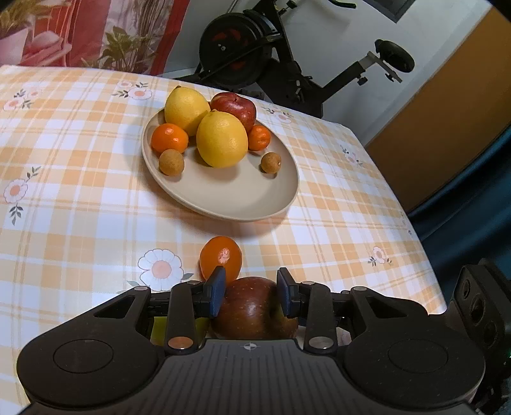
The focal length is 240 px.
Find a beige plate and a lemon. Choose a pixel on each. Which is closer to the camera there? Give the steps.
Beige plate: pixel (242, 193), depth ≈ 27.1 cm
Lemon: pixel (222, 141), depth ≈ 23.8 cm
Comparison: 23.8 < 27.1
Closer: lemon
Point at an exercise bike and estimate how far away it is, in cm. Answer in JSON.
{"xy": [236, 45], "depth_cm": 104.5}
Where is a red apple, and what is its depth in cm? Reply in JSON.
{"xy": [229, 102], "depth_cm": 26.8}
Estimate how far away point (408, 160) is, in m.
0.71
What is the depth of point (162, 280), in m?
0.18
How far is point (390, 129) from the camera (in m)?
0.70
